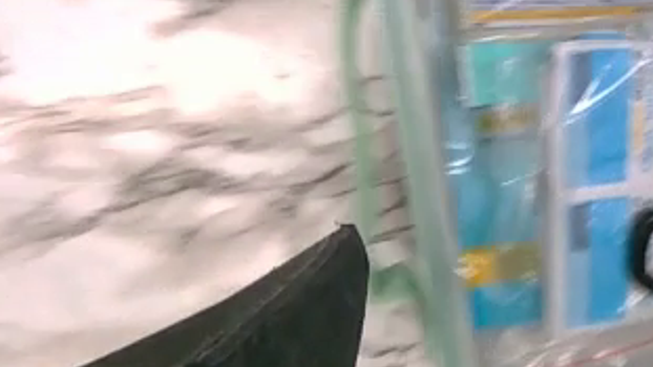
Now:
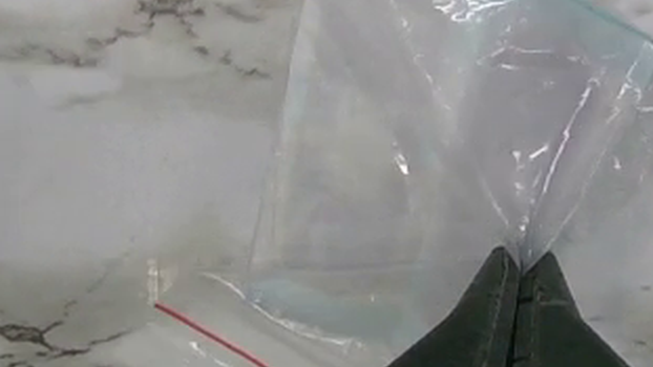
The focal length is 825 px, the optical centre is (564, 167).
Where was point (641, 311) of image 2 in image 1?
out of view
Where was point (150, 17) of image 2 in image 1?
out of view
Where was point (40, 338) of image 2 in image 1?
out of view
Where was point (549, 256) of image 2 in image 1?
on the gripper
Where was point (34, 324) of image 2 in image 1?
out of view
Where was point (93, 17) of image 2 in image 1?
out of view
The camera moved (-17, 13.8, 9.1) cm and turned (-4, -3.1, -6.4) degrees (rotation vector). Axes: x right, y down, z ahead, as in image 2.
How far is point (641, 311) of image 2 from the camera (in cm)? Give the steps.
Same point in image 1: out of view, so can't triangulate
Depth by eye ≈ 22.7 cm
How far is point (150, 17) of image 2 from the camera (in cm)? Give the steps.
Same point in image 1: out of view, so can't triangulate
Depth by eye ≈ 19.9 cm
